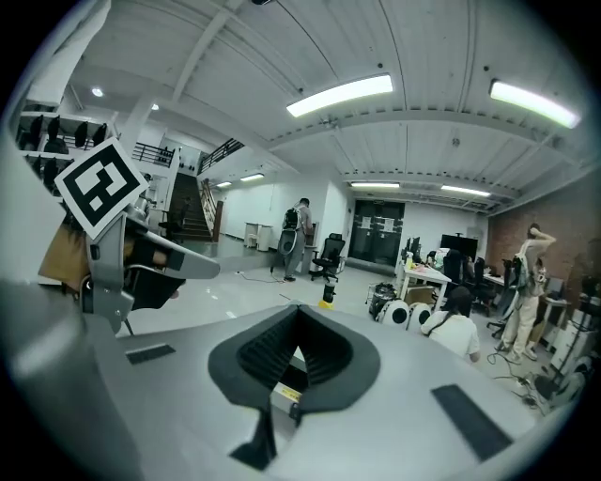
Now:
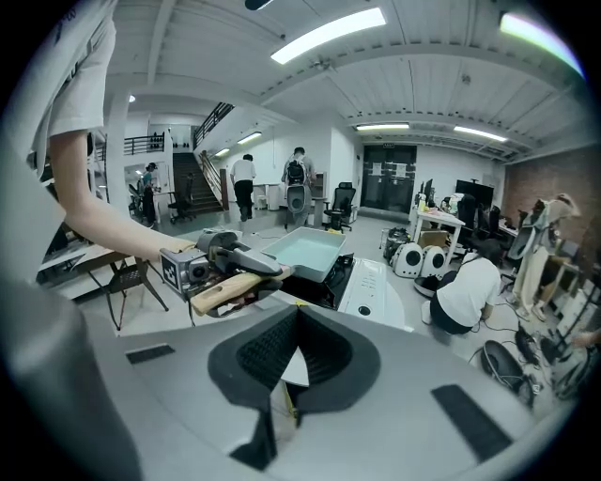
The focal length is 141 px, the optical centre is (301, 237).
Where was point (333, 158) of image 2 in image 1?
[327, 209]
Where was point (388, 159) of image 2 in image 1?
[377, 213]
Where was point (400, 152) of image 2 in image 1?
[389, 208]
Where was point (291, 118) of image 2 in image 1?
[293, 167]
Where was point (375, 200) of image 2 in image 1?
[362, 251]
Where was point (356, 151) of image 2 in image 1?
[348, 205]
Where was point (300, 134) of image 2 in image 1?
[300, 184]
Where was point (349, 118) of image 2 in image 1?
[346, 175]
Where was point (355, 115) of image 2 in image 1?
[351, 172]
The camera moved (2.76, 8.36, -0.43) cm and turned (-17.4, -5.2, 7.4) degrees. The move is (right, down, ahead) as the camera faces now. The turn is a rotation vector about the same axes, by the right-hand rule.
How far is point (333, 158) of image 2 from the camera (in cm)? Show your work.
Same point in image 1: (327, 209)
Lens distortion: too large to triangulate
Estimated depth ≈ 302.0 cm
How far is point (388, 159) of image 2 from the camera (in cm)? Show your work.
Same point in image 1: (377, 213)
Lens distortion: too large to triangulate
Estimated depth ≈ 398.5 cm
